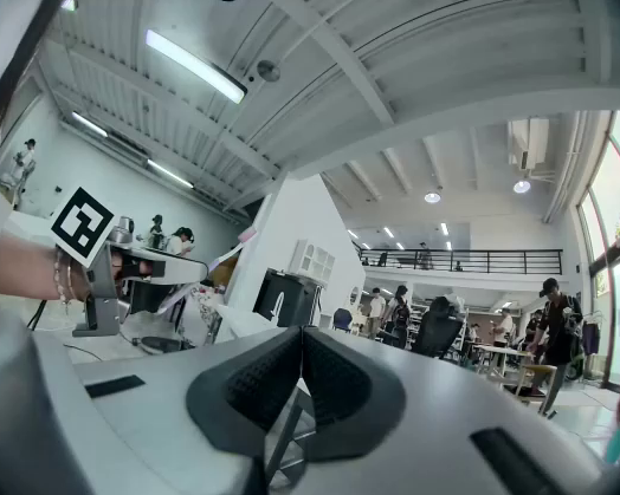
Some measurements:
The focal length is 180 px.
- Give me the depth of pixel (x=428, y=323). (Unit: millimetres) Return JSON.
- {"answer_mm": 1221}
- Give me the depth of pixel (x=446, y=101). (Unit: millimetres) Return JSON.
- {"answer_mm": 921}
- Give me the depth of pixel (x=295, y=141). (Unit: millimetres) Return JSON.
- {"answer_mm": 2028}
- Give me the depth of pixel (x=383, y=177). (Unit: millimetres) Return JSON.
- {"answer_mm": 6483}
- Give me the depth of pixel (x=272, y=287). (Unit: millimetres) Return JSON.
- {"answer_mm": 2069}
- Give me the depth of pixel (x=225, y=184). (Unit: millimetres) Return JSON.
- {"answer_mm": 3623}
